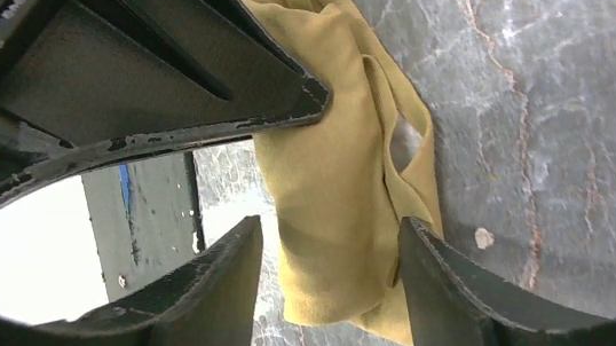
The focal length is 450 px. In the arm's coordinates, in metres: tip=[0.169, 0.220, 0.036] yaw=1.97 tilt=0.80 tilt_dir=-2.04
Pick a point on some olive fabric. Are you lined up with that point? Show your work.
Olive fabric: pixel (342, 196)
Going straight down, the gripper lands at: (330, 228)
Gap right in the picture ≈ 0.012 m
Gap up in the picture ≈ 0.018 m
Picture right, in the arm's axes = (cos(yaw), sin(yaw)) = (cos(1.97), sin(1.97)) = (-0.389, 0.921)
Picture up, in the arm's axes = (-sin(yaw), cos(yaw)) = (-0.921, -0.389)
Move = gap right × picture right + gap up × picture up = 0.012 × (-0.389, 0.921) + 0.018 × (-0.921, -0.389) = (-0.021, 0.004) m
Goal = tip + move = (0.169, 0.220) + (-0.021, 0.004) = (0.148, 0.224) m
Length of the move = √((-0.021)² + 0.004²) = 0.021 m
Lined up (within 0.02 m)? 0.021 ≥ 0.02, so no
